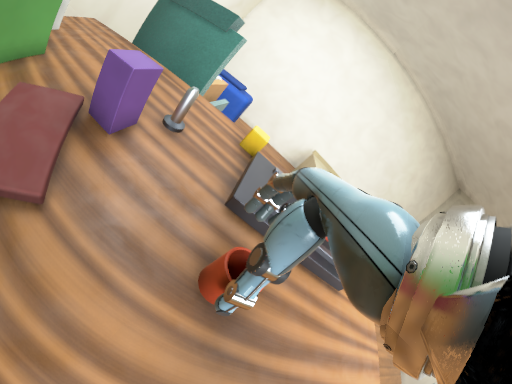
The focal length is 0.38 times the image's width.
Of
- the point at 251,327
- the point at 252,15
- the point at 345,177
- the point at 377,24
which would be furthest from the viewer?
the point at 345,177

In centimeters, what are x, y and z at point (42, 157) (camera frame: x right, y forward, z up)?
(-20.8, 10.5, 3.4)

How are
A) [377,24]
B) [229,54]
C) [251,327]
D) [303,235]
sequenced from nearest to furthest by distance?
[303,235]
[251,327]
[229,54]
[377,24]

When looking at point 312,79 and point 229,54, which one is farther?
point 312,79

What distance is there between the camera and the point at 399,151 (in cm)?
268.6

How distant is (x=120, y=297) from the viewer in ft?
0.386

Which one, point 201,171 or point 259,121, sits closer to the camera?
point 201,171

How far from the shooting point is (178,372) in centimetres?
10.4

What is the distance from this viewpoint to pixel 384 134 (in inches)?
103.27

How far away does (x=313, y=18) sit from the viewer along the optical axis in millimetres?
1958

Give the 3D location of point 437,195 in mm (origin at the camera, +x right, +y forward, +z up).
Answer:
(3840, 2849, -74)

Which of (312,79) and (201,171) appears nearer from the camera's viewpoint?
(201,171)

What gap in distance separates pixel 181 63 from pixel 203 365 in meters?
0.764

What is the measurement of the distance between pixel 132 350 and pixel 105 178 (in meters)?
0.173

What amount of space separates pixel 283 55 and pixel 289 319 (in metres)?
3.082

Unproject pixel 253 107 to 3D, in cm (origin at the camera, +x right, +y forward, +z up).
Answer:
(-3.9, 286.7, 132.9)

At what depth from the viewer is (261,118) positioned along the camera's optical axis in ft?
9.633

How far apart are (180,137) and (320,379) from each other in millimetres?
446

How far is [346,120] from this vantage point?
267.5 cm

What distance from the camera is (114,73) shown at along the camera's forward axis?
15.7 centimetres

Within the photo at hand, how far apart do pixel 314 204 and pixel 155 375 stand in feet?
0.590

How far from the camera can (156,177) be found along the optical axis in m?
0.226

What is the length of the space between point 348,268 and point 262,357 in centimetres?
18.6
